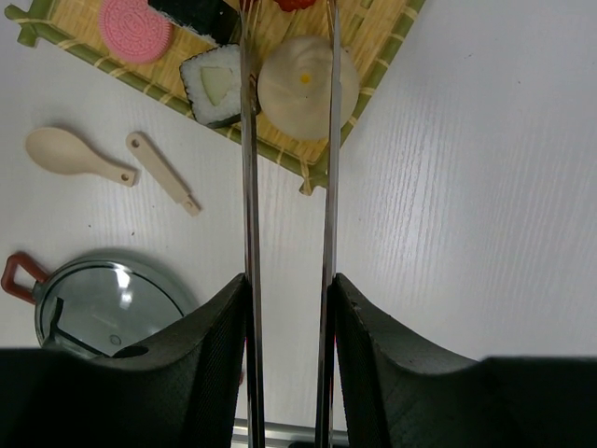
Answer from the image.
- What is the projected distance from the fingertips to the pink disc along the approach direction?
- 15.7 centimetres
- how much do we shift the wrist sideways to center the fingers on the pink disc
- left 9.7 centimetres
